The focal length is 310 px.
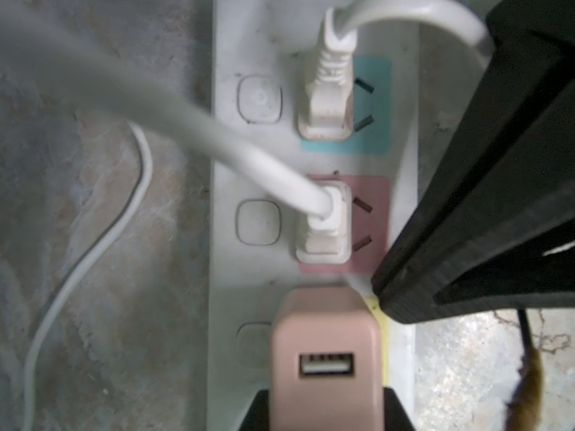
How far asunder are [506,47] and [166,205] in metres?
0.14

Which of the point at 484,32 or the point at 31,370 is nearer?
the point at 484,32

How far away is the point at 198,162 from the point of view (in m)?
0.14

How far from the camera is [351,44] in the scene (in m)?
0.08

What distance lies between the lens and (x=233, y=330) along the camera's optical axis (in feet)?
0.37

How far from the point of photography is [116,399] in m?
0.14

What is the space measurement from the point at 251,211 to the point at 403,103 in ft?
0.22

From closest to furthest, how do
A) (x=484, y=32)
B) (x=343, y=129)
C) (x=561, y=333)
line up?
1. (x=484, y=32)
2. (x=343, y=129)
3. (x=561, y=333)

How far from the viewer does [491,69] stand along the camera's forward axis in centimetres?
7.4

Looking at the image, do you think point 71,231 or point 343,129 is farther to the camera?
point 71,231

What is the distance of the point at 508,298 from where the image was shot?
0.08m

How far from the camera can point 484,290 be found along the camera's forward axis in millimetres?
79

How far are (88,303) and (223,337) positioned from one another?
71mm

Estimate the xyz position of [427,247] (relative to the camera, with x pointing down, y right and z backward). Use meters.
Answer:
(0.008, 0.038, -0.079)

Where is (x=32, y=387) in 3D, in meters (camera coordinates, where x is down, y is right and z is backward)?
(0.066, -0.103, -0.138)

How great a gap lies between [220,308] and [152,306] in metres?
0.05

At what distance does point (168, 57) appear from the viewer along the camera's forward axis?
14.8 cm
